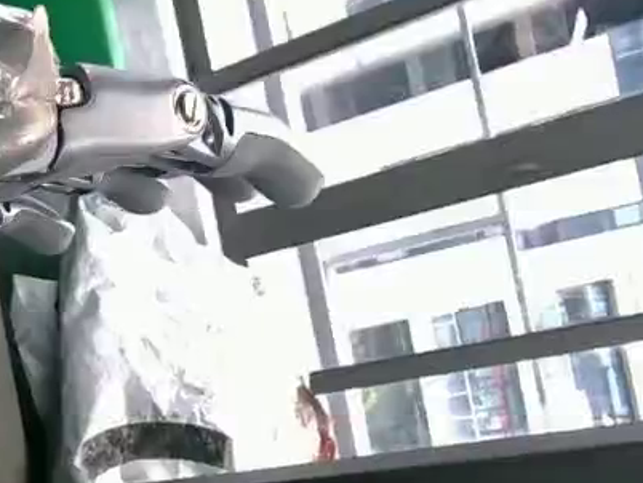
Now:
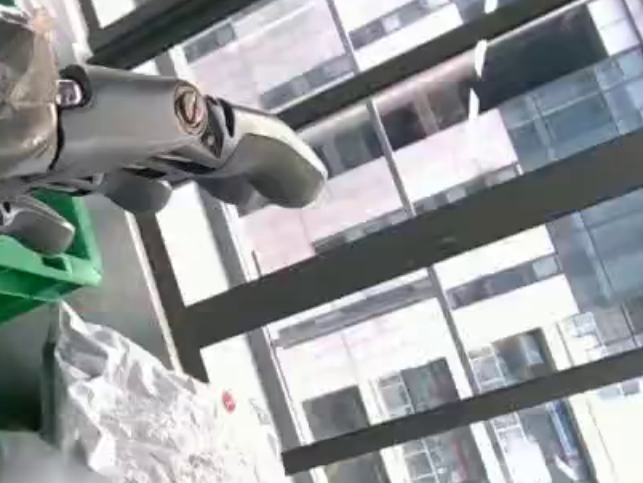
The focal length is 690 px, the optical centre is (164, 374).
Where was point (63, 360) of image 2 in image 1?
[87, 212]
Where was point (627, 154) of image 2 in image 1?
out of view
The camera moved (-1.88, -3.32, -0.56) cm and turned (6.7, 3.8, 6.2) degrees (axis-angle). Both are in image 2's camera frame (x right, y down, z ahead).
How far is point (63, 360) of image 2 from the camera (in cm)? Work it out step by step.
Same point in image 1: (87, 212)
Lens distortion: small
With the camera's turn undone = (87, 212) rotated by (-6.7, -3.8, -6.2) degrees = (30, 305)
Parallax in y = 305 − 360 = -55 px
Pixels from centre = 305 − 374 = -69 px
Depth = (focal length × move down − pixels from centre × move ahead) ÷ parallax = (690 × (-3.32) − (-69) × (-0.56)) ÷ (-55) = (-2290.8 − 38.64) ÷ (-55) = -2329.44 ÷ (-55) = 42.4 cm
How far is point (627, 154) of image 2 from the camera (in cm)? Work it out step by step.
Same point in image 1: out of view, so can't triangulate
Depth by eye ≈ 151.5 cm
